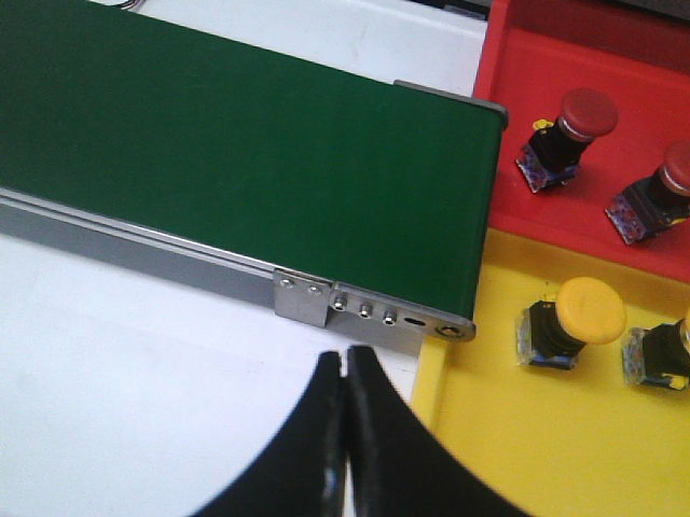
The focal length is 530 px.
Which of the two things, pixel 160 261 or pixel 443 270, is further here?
pixel 160 261

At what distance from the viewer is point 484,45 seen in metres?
0.434

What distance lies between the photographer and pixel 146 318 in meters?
0.338

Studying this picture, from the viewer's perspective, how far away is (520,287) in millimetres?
369

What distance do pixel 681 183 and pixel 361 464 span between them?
1.104ft

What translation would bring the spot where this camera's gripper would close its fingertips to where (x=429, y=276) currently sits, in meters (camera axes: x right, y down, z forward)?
(0.046, -0.015, 0.175)

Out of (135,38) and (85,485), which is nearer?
(85,485)

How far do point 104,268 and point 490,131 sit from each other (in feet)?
0.874

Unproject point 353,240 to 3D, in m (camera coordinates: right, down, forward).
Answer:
(0.007, -0.003, 0.298)

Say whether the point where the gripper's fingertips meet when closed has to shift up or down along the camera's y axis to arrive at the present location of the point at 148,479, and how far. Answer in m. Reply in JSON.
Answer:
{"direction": "down", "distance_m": 0.098}

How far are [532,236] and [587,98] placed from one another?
9.6 cm

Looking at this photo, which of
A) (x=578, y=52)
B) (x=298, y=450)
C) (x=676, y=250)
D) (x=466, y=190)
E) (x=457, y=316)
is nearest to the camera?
(x=298, y=450)

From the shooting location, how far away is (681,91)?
46.8 centimetres

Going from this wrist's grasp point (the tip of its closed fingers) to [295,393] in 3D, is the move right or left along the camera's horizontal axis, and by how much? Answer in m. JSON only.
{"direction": "left", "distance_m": 0.031}

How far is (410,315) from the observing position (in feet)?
0.934

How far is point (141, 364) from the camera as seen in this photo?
32.5cm

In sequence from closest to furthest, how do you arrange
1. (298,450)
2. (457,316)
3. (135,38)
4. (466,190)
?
(298,450) → (457,316) → (466,190) → (135,38)

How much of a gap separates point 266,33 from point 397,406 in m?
0.434

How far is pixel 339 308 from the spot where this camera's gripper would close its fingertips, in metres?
0.178

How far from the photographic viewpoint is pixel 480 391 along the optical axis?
1.093 ft

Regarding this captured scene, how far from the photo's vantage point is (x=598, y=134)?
1.123 feet

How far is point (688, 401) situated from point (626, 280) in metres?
0.084

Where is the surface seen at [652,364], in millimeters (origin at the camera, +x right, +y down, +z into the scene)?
(187, 71, 321)

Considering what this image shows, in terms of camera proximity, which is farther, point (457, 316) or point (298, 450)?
point (457, 316)

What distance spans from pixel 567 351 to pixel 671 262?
10.8 centimetres

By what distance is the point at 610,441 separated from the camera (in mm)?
326

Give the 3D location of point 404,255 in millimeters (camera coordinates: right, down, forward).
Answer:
(35, 5, 297)
